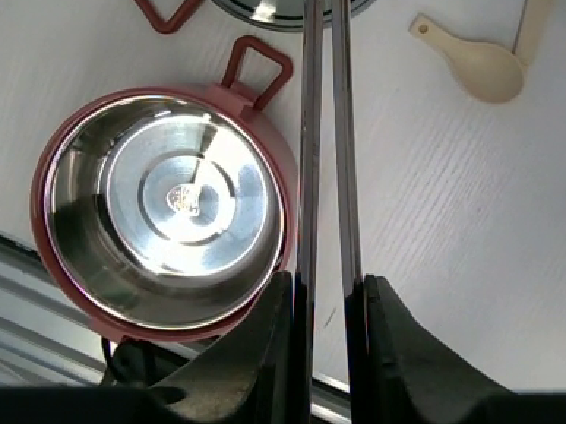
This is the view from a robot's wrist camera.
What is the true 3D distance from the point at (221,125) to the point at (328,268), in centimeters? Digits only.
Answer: 11.7
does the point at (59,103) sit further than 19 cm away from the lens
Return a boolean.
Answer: true
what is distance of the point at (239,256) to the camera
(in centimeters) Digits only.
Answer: 38.1
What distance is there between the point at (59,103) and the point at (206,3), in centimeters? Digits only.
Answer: 11.4
